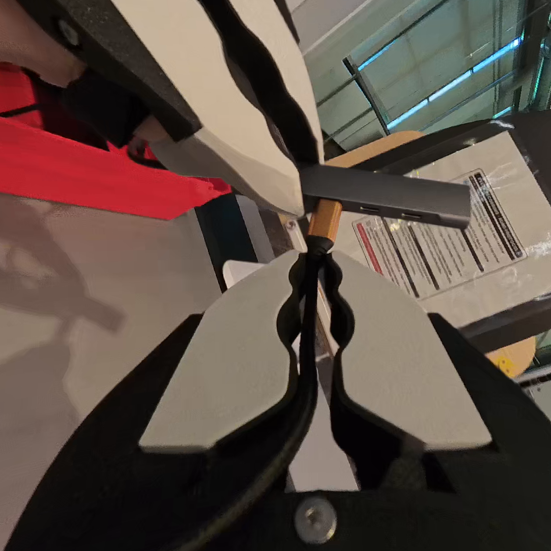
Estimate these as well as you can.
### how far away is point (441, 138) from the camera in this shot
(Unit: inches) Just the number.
17.4

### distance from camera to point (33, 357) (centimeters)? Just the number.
30.8

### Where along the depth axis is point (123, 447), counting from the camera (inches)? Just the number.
2.7

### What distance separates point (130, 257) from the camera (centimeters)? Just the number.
42.2

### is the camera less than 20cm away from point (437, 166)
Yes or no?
no

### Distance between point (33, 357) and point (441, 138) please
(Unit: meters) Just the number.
0.497

